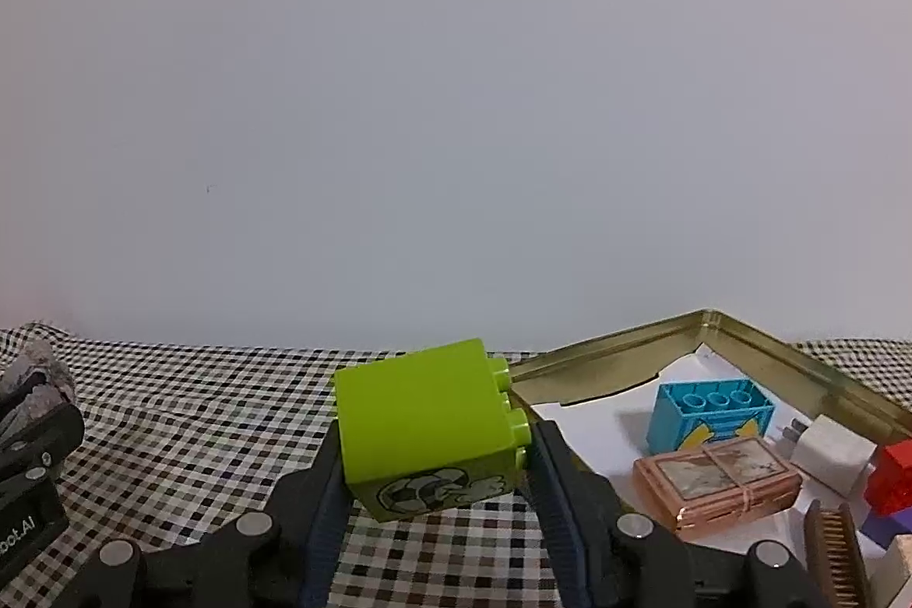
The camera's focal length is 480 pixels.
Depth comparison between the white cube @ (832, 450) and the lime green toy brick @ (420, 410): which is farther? the white cube
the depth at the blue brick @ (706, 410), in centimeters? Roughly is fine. 22 centimeters
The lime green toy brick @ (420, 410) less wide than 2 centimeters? no
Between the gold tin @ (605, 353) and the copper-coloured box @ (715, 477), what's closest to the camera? the copper-coloured box
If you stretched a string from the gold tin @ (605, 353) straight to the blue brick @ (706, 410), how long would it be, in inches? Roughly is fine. 3 inches
